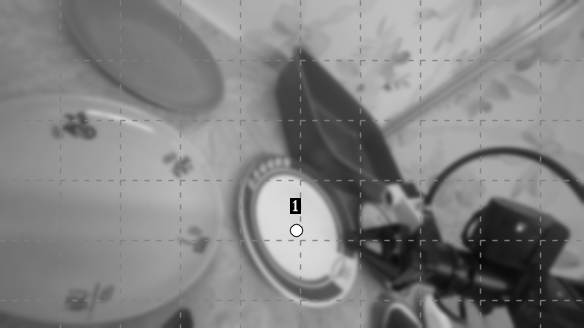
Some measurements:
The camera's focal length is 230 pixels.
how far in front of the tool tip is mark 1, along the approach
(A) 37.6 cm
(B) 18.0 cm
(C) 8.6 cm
B
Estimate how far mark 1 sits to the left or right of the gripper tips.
0.8 cm right
